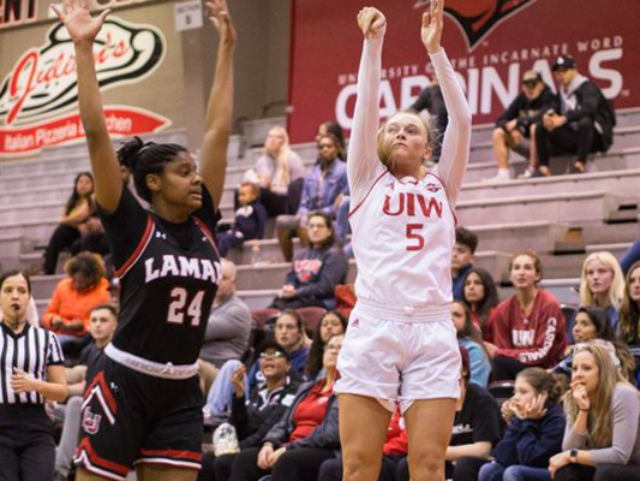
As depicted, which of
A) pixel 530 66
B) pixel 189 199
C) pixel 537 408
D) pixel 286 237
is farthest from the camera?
pixel 530 66

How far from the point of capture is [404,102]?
1620 cm

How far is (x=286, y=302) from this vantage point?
37.0 feet

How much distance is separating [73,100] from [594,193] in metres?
10.4

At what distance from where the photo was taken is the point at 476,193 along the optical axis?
42.8 feet

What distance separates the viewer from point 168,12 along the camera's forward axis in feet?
65.0

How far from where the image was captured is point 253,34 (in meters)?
18.4

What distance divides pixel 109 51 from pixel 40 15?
5.35 feet

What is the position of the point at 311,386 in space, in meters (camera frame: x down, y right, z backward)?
(0.96, -0.05, -8.91)

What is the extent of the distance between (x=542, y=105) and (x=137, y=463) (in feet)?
30.5

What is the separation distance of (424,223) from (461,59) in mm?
11618

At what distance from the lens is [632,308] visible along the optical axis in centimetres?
852

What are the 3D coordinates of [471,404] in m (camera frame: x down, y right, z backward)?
(0.97, 0.89, -7.99)

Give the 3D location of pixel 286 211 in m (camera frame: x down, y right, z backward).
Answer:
(-0.29, -0.34, -13.62)

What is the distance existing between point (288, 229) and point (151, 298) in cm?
768

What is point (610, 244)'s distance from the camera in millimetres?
11282

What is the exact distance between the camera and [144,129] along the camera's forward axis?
1965 centimetres

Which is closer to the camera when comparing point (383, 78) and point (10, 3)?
point (383, 78)

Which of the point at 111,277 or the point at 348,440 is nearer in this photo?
the point at 348,440

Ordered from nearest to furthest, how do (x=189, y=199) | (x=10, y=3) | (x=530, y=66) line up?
(x=189, y=199), (x=530, y=66), (x=10, y=3)

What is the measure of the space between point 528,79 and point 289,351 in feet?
15.6

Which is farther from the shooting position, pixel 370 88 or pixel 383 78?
pixel 383 78

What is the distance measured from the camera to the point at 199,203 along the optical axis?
4748 millimetres
